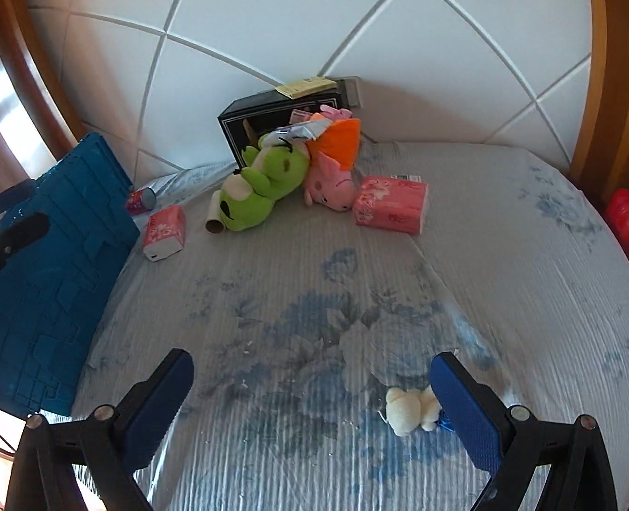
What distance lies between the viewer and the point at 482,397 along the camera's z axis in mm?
73

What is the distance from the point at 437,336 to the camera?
13.78 inches

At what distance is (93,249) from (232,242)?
301 millimetres

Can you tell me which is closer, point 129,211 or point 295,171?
point 295,171

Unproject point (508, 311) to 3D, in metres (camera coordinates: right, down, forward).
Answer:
(0.283, 0.077, 0.342)

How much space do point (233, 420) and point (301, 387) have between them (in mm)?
107

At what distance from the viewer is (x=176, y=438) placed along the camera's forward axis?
0.32 m

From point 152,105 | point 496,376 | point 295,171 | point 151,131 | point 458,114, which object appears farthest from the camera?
point 151,131

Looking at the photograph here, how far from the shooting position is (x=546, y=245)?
39.0 cm

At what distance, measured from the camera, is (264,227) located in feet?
1.84

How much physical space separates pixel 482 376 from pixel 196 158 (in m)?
0.92

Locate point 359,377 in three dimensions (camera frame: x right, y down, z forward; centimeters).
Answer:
(5.8, 15.6, 34.1)

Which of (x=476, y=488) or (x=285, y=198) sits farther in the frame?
(x=285, y=198)

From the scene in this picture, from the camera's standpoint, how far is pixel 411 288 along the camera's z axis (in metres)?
0.41

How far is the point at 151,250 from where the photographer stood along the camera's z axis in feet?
1.82

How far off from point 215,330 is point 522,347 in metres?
0.47

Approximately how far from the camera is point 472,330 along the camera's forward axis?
331mm
